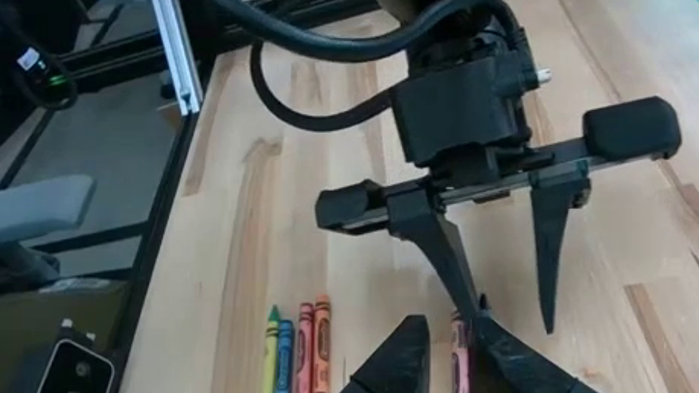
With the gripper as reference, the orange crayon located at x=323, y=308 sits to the left.
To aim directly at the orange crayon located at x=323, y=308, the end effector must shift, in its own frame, down.
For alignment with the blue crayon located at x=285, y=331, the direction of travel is left.
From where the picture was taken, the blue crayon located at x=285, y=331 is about 30.9 cm away.
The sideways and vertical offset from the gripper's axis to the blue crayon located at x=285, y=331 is 8.6 cm to the left and 9.4 cm down.
